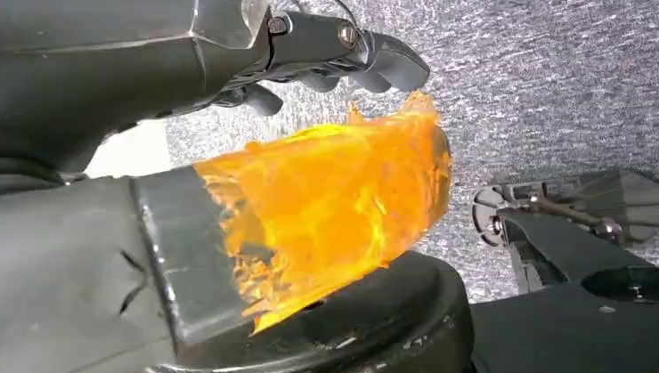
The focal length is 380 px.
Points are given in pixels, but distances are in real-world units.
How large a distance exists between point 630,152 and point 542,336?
1.329ft

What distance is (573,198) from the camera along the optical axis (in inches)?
18.36

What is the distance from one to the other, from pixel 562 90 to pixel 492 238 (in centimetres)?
21.7

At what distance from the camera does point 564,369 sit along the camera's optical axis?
12.1 centimetres

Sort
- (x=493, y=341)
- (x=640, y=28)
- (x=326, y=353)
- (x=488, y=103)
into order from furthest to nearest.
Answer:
(x=488, y=103) → (x=640, y=28) → (x=493, y=341) → (x=326, y=353)

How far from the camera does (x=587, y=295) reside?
17.5 cm

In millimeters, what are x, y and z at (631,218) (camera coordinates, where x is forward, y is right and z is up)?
(433, 350, -37)

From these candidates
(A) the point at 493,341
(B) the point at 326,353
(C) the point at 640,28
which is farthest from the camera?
(C) the point at 640,28

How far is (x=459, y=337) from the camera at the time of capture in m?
0.101

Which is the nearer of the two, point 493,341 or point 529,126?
point 493,341

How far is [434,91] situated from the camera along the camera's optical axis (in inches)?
22.66

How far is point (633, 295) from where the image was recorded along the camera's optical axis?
0.187m

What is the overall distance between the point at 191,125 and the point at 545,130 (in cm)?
84.9

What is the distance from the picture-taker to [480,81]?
1.736 ft

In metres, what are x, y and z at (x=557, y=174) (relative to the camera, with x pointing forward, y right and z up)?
(0.485, 0.295, 0.015)

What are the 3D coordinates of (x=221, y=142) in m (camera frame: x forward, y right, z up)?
(0.947, -0.267, 0.108)

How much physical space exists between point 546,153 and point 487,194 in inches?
3.64

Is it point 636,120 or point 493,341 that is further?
point 636,120

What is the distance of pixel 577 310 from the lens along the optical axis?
6.34 inches

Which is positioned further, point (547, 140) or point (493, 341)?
point (547, 140)

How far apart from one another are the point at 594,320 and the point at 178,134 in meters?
1.093

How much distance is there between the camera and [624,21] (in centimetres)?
41.7
